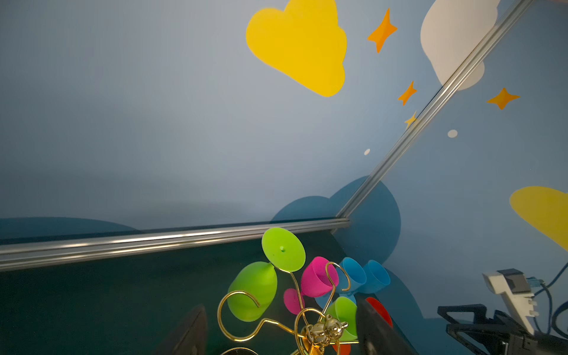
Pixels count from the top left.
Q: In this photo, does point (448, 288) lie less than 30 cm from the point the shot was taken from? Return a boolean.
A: false
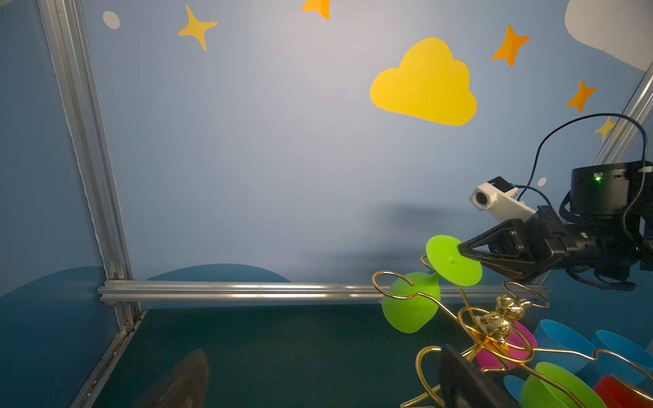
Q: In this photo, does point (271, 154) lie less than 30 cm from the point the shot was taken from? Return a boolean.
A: false
